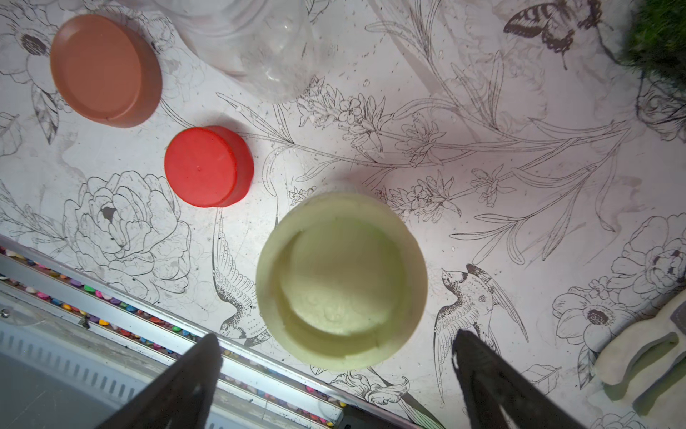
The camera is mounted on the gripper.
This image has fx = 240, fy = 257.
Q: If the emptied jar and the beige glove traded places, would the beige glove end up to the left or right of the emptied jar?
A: Left.
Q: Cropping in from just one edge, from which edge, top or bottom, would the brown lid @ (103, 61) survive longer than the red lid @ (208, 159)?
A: Bottom.
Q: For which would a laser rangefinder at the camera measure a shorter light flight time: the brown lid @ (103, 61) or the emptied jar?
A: The emptied jar.
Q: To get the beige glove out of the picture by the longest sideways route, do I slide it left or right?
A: Left.
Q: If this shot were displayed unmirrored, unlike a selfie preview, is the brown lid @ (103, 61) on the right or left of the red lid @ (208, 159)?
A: Left.
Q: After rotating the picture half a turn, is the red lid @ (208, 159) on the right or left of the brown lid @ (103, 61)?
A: Left.
